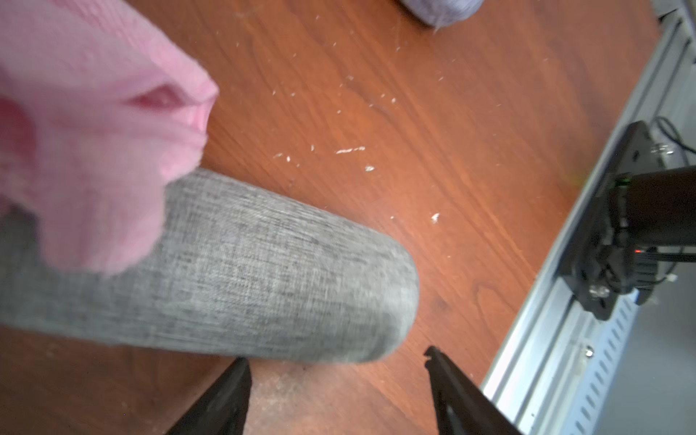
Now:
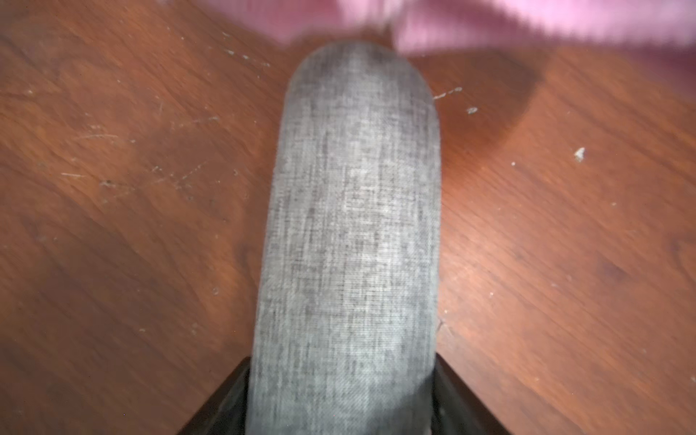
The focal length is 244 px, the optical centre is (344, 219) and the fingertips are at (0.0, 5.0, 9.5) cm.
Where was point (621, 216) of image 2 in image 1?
[451, 265]
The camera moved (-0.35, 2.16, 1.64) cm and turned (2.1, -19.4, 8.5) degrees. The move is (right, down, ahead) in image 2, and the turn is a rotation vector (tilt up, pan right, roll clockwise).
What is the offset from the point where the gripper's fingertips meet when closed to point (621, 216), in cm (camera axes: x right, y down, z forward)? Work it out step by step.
In image 1: (451, 265)
Lens distortion: small, but non-square pixels can throw off triangulation
Depth by eye ≈ 11.6 cm
Right of the camera = (x - centre x) * depth / focal length = (621 - 344) * 11.6 / 244 = 13.2 cm
Down from the camera = (y - centre y) * depth / focal length = (216 - 219) * 11.6 / 244 = -0.1 cm
From the fingertips = (right, down, depth) - fingertips = (13.2, -0.1, 11.6) - (0.0, 5.0, 9.5) = (13.2, -5.1, 2.1) cm
Would the fingertips close on that exact spot? no
